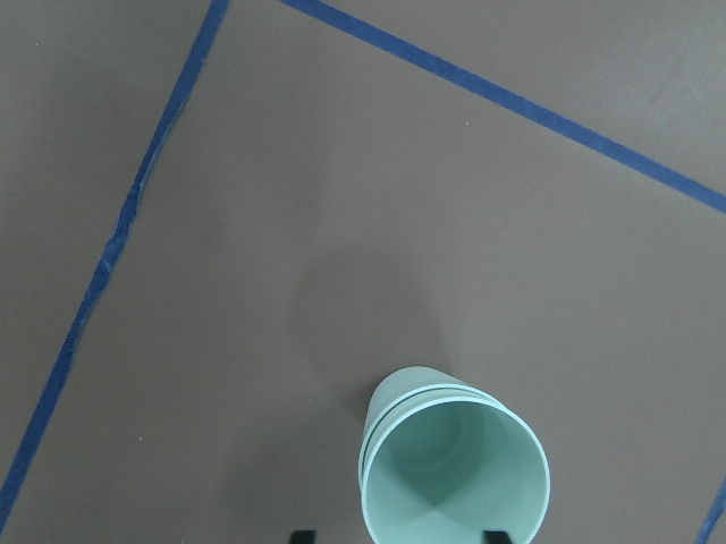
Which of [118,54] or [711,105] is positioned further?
[711,105]

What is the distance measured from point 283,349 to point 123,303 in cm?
9.2

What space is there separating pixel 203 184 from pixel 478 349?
0.18 meters

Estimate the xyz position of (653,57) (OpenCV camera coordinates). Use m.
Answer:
(0.170, -0.128, 0.307)

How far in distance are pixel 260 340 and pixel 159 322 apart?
5.7 cm

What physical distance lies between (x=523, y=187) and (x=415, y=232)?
0.223ft

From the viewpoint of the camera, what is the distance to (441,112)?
0.987 ft

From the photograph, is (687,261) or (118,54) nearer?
(118,54)

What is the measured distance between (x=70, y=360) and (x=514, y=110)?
287mm

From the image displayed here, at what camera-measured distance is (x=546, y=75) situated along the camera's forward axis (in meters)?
0.30

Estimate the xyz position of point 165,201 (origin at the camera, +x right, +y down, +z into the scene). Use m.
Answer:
(-0.110, -0.041, 0.293)

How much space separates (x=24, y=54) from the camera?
28.5 cm

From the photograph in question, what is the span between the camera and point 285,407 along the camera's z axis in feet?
0.99

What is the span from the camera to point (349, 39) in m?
0.30

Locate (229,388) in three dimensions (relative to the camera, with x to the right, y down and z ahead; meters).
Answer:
(-0.076, 0.064, 0.299)

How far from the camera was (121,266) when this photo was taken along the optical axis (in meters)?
0.29

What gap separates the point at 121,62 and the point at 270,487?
252 mm

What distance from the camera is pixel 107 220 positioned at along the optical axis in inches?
11.46

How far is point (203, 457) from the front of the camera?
0.30 m

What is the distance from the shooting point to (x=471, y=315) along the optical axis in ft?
1.01

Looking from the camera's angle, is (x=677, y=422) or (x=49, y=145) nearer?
(x=49, y=145)
